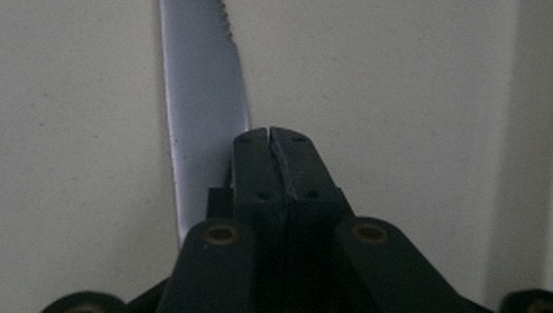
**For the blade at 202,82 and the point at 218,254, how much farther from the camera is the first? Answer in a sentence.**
From the camera, the blade at 202,82 is more distant than the point at 218,254 by 3.6 centimetres.

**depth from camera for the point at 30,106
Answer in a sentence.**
The point at 30,106 lies at roughly 10.6 centimetres from the camera.

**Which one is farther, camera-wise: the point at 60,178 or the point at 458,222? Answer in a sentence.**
Comparing the point at 60,178 with the point at 458,222, the object at greater depth is the point at 458,222.

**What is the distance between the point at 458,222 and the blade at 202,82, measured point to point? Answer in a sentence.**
Going straight from the point at 458,222 to the blade at 202,82 covers 8.2 centimetres.

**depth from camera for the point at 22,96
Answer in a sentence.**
Relative to the camera, the point at 22,96 sits at a depth of 10.6 centimetres.

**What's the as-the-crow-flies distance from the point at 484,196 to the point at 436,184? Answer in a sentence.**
The distance separating the point at 484,196 and the point at 436,184 is roughly 1.4 centimetres.

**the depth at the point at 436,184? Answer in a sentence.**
The camera is separated from the point at 436,184 by 12.9 centimetres.

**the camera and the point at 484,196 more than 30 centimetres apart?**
nope

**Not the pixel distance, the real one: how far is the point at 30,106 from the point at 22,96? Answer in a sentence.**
The 3D distance between the point at 30,106 and the point at 22,96 comes to 0.3 centimetres.

